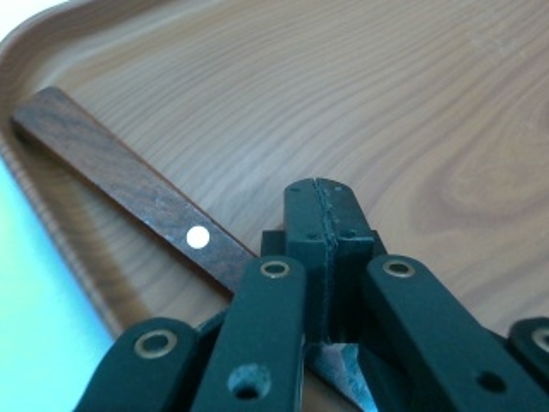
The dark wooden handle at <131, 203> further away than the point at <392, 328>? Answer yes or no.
yes
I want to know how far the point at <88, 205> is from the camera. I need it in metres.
Close to 0.104 m.
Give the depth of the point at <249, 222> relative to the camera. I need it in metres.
0.112 m, roughly.
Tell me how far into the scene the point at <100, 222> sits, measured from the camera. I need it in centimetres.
10.3 cm from the camera.
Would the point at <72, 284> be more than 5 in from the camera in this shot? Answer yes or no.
no
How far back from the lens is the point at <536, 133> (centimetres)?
The camera is 14.4 cm from the point at <536, 133>.
